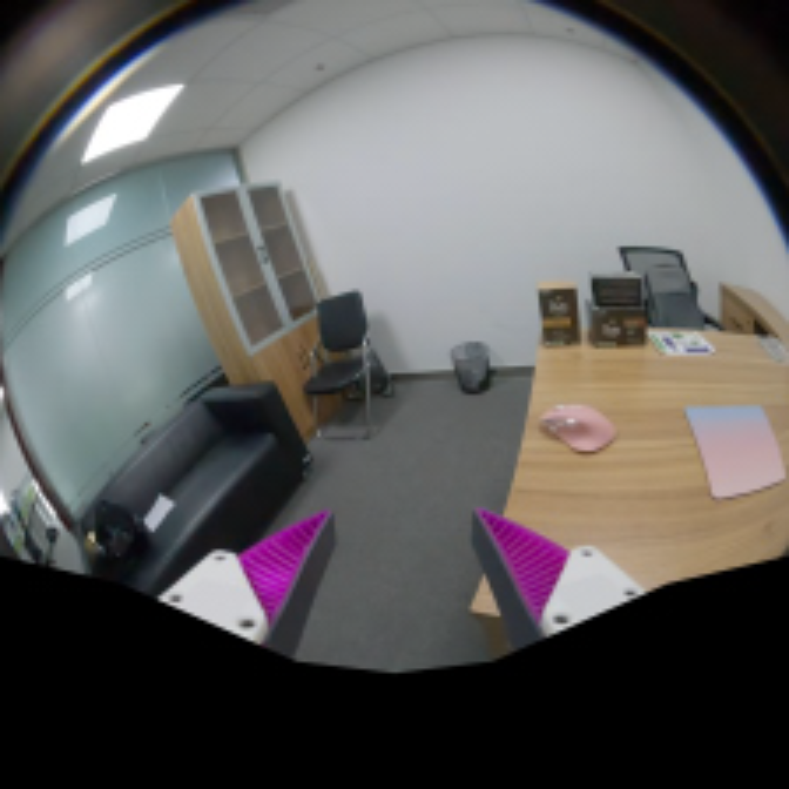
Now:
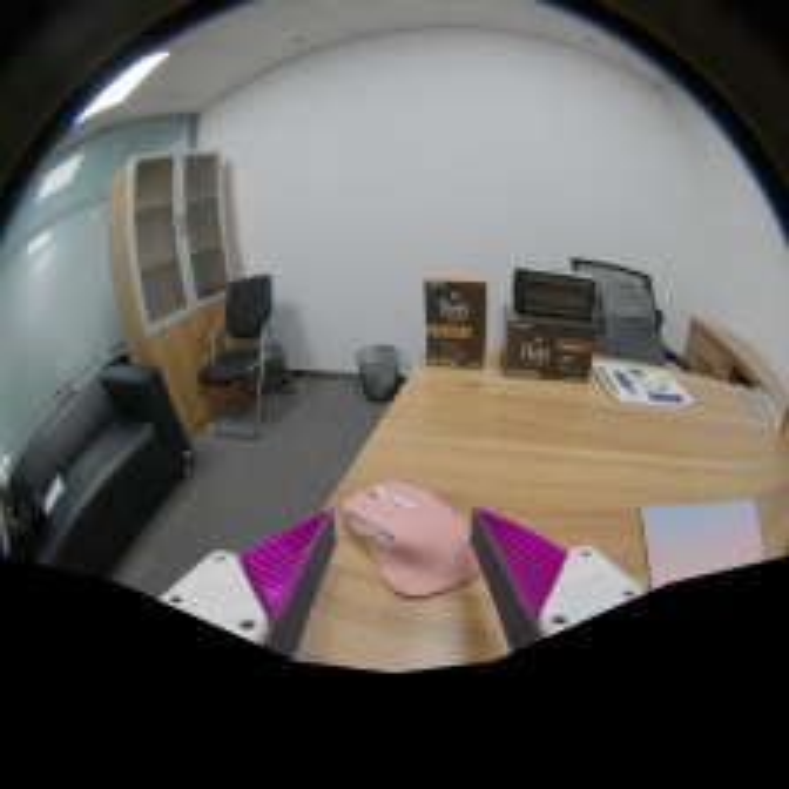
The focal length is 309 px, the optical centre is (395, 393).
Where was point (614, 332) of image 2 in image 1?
[662, 307]
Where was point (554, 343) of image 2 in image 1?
[622, 322]
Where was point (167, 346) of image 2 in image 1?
[271, 365]
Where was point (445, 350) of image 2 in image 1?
[555, 335]
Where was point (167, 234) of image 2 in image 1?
[249, 263]
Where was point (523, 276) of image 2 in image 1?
[597, 282]
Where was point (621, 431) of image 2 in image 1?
[669, 372]
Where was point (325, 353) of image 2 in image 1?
[417, 356]
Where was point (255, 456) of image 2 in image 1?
[371, 452]
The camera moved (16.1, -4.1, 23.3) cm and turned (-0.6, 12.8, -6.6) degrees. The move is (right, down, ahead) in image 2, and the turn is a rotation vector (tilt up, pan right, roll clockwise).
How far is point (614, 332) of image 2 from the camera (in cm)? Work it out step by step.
Match in image 1: (662, 307)
Lens distortion: too large to triangulate
Depth by eye ≈ 92.3 cm
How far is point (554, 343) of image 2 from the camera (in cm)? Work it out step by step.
Match in image 1: (622, 322)
Lens distortion: too large to triangulate
Depth by eye ≈ 41.9 cm
